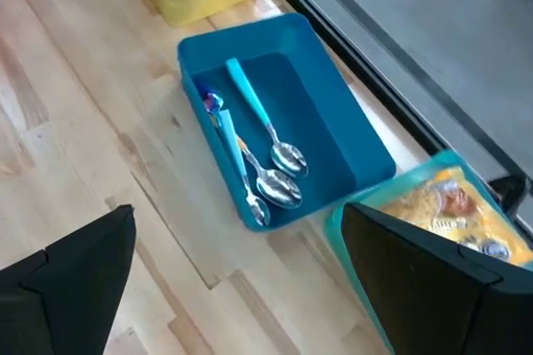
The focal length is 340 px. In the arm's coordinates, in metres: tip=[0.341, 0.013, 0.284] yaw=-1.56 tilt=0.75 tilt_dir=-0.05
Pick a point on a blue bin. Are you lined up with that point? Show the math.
Blue bin: at (318, 118)
Going straight down, the gripper lands at: (208, 283)
Error right in the image ≈ 0.150 m
Error up in the image ≈ 0.220 m
Image right, in the arm's axes = (cos(yaw), sin(yaw)) = (cos(-1.56), sin(-1.56)) = (0.011, -1.000)
Image up, in the arm's axes = (-sin(yaw), cos(yaw)) = (1.000, 0.011)
Move = error right · image right + error up · image up = 0.150 · (0.011, -1.000) + 0.220 · (1.000, 0.011) = (0.222, -0.148) m
Goal = tip + move = (0.341, 0.013) + (0.222, -0.148) = (0.563, -0.135) m
Distance to move = √(0.222² + (-0.148)²) = 0.267 m
Lined up (within 0.02 m)? 0.267 ≥ 0.02, so no
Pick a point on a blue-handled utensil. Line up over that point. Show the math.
Blue-handled utensil: at (288, 158)
Going straight down, the gripper lands at: (208, 283)
Error right in the image ≈ 0.097 m
Error up in the image ≈ 0.148 m
Image right, in the arm's axes = (cos(yaw), sin(yaw)) = (cos(-1.56), sin(-1.56)) = (0.011, -1.000)
Image up, in the arm's axes = (-sin(yaw), cos(yaw)) = (1.000, 0.011)
Move = error right · image right + error up · image up = 0.097 · (0.011, -1.000) + 0.148 · (1.000, 0.011) = (0.149, -0.095) m
Goal = tip + move = (0.341, 0.013) + (0.149, -0.095) = (0.490, -0.082) m
Distance to move = √(0.149² + (-0.095)²) = 0.177 m
Lined up before the move (within 0.02 m)? 0.177 ≥ 0.02, so no
